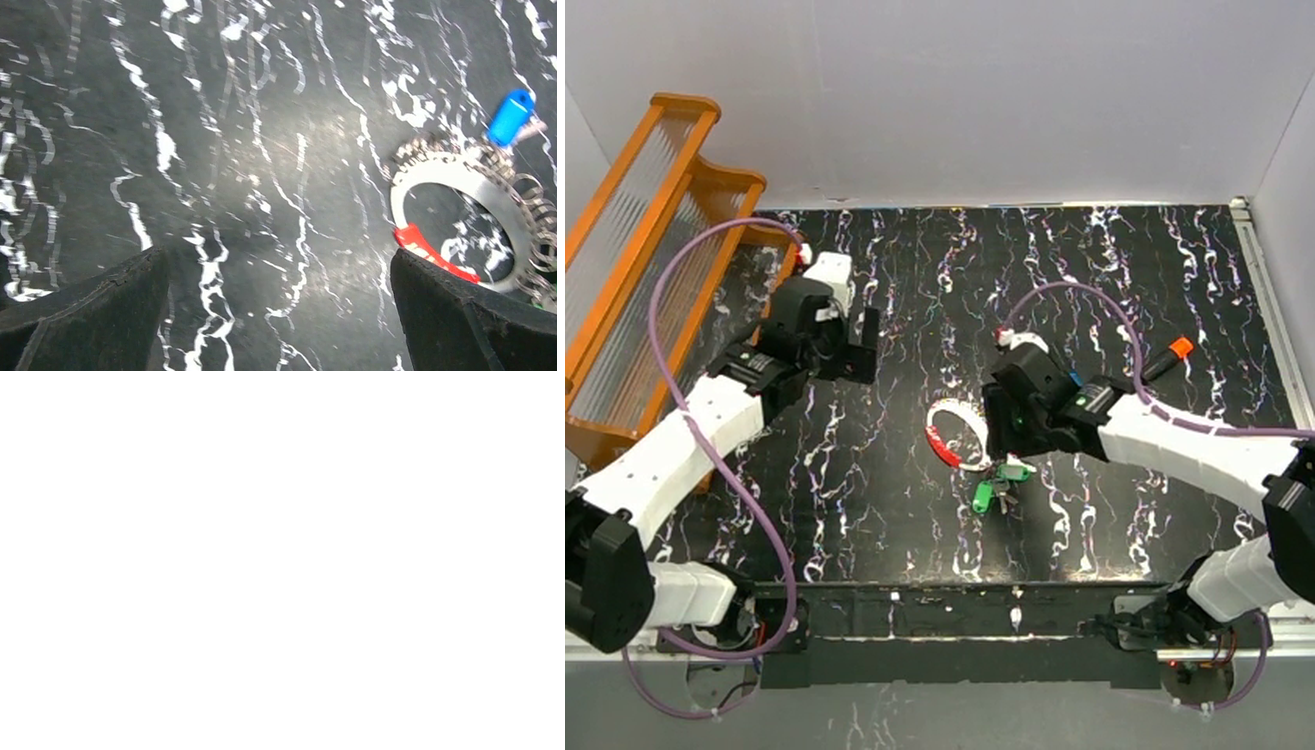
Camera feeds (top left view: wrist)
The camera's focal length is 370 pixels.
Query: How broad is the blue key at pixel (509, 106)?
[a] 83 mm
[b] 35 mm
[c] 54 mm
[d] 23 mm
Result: [d]
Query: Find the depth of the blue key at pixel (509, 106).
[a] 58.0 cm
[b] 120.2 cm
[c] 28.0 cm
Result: [c]
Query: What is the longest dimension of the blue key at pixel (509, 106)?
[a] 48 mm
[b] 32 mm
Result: [a]
